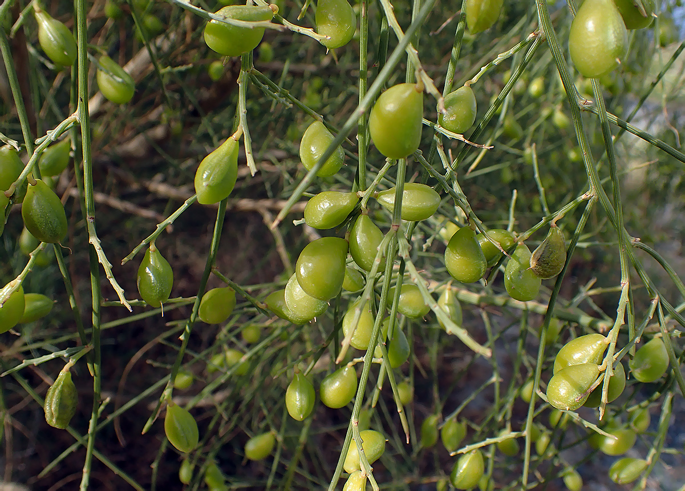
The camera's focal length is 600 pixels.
need width of the teardrop-shaped pod at (397, 120)
=> 9mm
depth of the teardrop-shaped pod at (397, 120)
=> 103mm
what length is the teardrop-shaped pod at (397, 120)
=> 13mm
